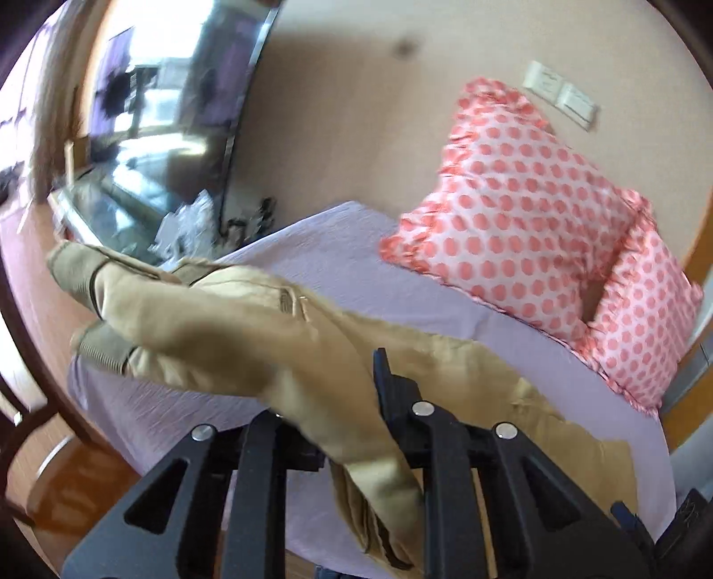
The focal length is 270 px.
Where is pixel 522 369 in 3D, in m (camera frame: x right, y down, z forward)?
(0.242, 0.114, 0.332)

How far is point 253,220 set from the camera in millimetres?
742

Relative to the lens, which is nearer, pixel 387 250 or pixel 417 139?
pixel 387 250

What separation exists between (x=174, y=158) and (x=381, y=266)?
68.2cm

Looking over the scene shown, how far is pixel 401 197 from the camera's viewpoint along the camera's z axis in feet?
2.044

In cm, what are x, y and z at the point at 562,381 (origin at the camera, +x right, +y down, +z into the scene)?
(34.6, 15.3, 34.2)

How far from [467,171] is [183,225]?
25.98 inches

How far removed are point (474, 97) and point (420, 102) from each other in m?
0.127

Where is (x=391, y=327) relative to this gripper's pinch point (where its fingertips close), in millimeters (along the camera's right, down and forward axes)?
(37, 3, 147)

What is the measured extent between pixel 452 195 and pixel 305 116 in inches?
17.34

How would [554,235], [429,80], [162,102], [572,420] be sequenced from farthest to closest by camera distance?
[162,102] → [429,80] → [554,235] → [572,420]

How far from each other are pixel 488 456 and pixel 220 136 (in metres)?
0.721

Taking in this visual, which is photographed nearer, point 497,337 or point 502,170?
point 497,337

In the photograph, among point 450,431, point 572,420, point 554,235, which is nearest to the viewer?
point 450,431

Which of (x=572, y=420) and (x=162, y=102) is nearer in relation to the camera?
(x=572, y=420)

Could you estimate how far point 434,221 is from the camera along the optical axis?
0.459m

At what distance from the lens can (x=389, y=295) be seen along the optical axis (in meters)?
0.356

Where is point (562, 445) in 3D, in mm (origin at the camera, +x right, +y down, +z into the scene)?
(242, 181, 212)

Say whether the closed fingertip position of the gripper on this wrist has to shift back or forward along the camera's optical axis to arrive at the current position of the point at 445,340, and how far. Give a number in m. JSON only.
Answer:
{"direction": "forward", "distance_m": 0.151}

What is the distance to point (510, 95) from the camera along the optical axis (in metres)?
0.408

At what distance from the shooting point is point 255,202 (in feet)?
2.518

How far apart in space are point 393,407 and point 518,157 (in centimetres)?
52.4

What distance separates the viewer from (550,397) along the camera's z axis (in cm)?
30.3

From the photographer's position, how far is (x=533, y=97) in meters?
0.390

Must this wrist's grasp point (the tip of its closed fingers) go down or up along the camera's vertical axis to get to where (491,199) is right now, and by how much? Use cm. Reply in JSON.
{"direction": "up", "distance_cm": 19.4}

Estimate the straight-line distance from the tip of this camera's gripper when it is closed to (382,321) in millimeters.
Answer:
153

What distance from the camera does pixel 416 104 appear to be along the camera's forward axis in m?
0.504
